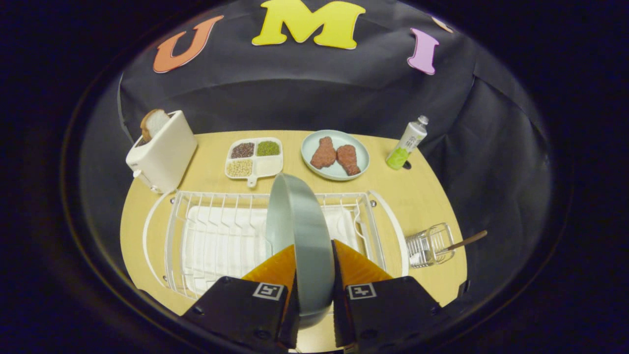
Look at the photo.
**Question:** Is the green-and-white bottle at column 407, row 143 less than 94 centimetres out from the lens?
1: Yes
2: No
**Answer:** 1

**Question:** how far away is the wooden table at column 422, row 191 from the camera in this shot
1: 65.7 centimetres
2: 44.5 centimetres
3: 30.1 centimetres
**Answer:** 2

**Question:** Tell me the distance from the camera to the point at column 344, row 241.
1: 45.3 centimetres
2: 30.2 centimetres
3: 20.1 centimetres
4: 68.1 centimetres
**Answer:** 2

**Question:** Which object has the greater depth, the point at column 413, row 103 or the point at column 292, row 73?
1: the point at column 413, row 103
2: the point at column 292, row 73
**Answer:** 1

**Question:** How far is the point at column 357, row 142 from me, looking through this camera?
1: 93.4 centimetres
2: 171.6 centimetres
3: 50.9 centimetres
4: 27.7 centimetres
**Answer:** 3

**Question:** What depth would a depth sensor at the camera report for the point at column 246, row 110?
1: 50.6 centimetres
2: 25.2 centimetres
**Answer:** 1

